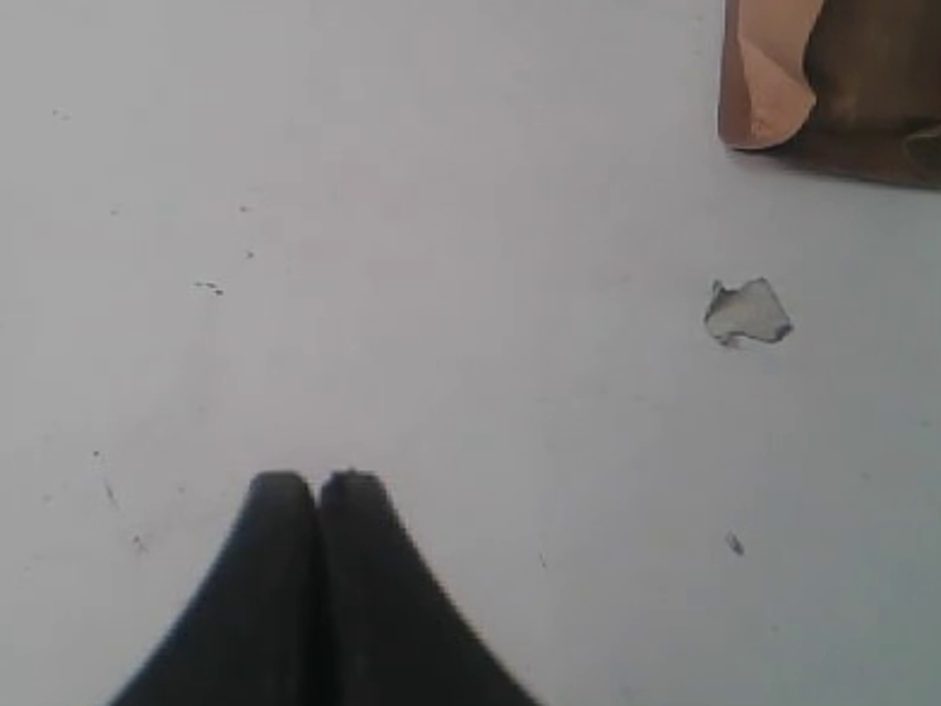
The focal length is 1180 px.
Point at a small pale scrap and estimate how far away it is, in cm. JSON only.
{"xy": [747, 310], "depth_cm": 29.6}
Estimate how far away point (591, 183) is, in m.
0.34
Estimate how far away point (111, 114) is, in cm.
37.4
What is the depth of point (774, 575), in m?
0.24
